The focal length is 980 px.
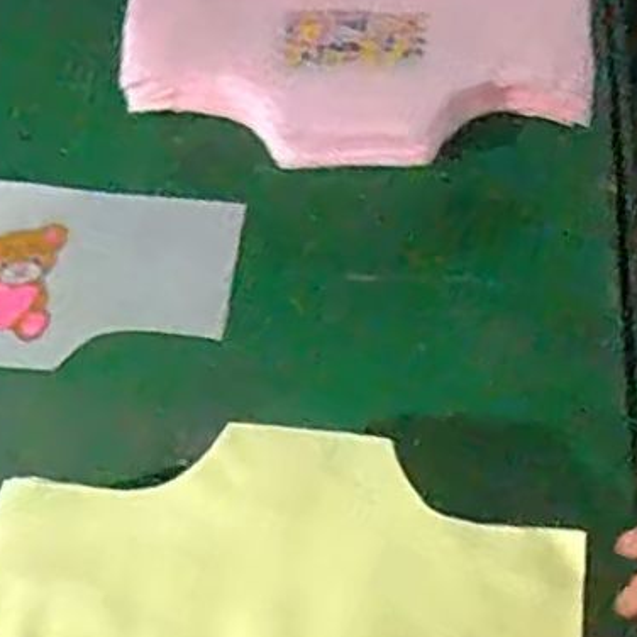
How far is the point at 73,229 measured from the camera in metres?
0.692

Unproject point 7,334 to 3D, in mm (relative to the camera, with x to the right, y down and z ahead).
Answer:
(-199, 11, 662)

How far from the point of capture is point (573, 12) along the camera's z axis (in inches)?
29.34

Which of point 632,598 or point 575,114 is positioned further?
point 575,114

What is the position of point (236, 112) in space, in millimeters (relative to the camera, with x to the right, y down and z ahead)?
(-56, -144, 707)

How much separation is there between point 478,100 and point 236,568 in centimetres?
37.5

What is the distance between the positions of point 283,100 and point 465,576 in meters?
0.361

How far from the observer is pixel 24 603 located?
50.4cm

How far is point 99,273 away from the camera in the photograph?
67.8 centimetres

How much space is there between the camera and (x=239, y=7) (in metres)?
0.736

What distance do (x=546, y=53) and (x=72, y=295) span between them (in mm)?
382

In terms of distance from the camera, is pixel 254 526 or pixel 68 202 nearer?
pixel 254 526

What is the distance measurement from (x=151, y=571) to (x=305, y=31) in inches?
15.64

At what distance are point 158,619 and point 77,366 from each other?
0.212 m

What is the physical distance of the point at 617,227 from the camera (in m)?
0.716

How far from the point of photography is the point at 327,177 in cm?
68.8

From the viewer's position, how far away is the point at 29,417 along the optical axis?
0.637 metres

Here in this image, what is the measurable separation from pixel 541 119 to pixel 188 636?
43.0 centimetres

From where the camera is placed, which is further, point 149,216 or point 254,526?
point 149,216

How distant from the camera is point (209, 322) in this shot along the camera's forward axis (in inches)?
25.92

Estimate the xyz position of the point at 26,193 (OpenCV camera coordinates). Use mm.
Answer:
(-197, -84, 702)
